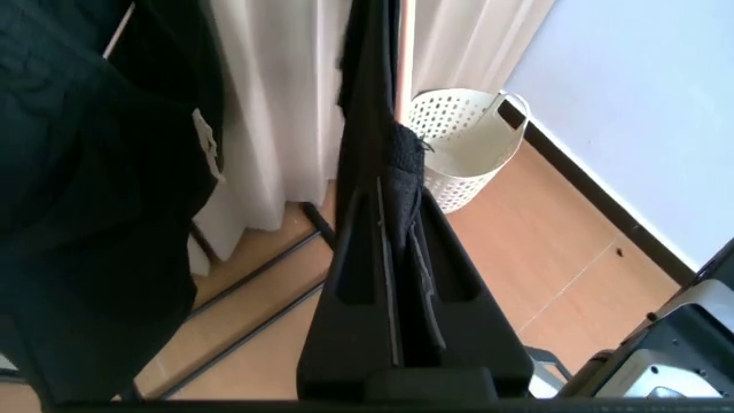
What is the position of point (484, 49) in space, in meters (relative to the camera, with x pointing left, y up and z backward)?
(-0.399, 0.522, -1.235)

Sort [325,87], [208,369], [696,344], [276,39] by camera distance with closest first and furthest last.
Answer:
[696,344] → [276,39] → [325,87] → [208,369]

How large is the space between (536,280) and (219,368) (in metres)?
1.115

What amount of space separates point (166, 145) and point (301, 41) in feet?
1.459

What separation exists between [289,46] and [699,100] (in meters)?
1.195

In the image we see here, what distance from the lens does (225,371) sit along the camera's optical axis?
1099 millimetres

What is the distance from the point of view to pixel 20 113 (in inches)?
9.73

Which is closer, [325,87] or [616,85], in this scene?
[325,87]

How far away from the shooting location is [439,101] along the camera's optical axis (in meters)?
1.325

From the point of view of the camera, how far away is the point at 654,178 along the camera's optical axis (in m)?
1.313

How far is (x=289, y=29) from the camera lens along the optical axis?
2.328ft

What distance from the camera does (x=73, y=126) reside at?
0.286m

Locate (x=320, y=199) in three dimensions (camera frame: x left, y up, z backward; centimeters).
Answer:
(15.7, 2.9, -134.4)

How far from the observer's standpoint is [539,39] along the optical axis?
1.402 metres

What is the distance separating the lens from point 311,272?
1.278m

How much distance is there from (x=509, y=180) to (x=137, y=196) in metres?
1.489

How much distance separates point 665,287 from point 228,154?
159.9cm

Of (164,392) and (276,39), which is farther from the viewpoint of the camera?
(164,392)

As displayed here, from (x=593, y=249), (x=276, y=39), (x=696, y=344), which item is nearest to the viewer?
(x=696, y=344)

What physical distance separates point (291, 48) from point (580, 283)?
1287 millimetres

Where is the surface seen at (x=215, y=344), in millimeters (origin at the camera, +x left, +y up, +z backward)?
(455, -421, -1135)

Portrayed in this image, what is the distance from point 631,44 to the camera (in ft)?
3.852
